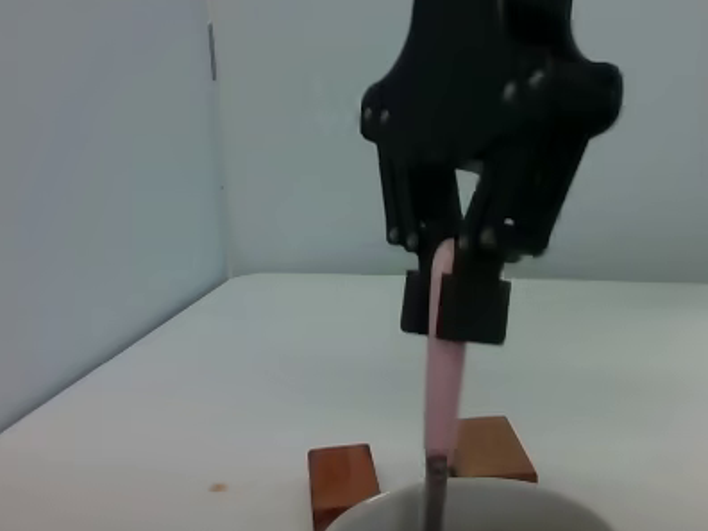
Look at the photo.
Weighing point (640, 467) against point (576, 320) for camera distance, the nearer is point (640, 467).
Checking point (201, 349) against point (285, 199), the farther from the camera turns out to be point (285, 199).
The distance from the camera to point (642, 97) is 35.7 inches.
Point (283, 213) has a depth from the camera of 40.5 inches.
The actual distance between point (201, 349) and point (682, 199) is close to 16.6 inches.
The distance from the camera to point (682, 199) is 36.2 inches.
